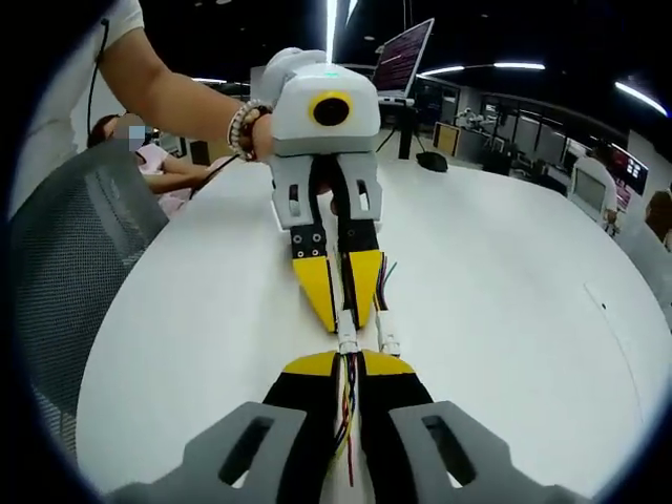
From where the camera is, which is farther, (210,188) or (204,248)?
(210,188)

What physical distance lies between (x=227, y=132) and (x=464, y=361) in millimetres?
287

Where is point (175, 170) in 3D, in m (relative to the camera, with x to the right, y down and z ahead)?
(-0.675, -0.345, 0.662)

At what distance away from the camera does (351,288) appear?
13.8cm

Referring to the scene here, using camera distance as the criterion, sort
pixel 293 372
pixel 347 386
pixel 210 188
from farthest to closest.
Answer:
1. pixel 210 188
2. pixel 347 386
3. pixel 293 372

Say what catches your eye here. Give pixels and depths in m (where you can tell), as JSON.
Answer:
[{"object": "spare cable", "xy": [387, 338]}, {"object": "white connector", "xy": [347, 341], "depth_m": 0.128}, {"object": "laptop", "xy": [407, 65]}]

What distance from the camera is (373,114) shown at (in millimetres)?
129

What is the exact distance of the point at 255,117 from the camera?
0.175m

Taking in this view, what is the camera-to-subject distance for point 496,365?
11.3cm

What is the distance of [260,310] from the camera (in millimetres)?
151

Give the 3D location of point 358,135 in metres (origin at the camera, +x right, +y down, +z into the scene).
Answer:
(0.011, -0.087, 0.144)

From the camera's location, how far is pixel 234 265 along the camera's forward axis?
188 millimetres

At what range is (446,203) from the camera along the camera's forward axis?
31.1 centimetres

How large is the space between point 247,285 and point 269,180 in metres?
0.258

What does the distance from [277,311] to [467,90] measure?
19.126ft

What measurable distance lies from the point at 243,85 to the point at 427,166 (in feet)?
19.760

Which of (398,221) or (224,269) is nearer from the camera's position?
(224,269)

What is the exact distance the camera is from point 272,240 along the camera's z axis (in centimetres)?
21.9
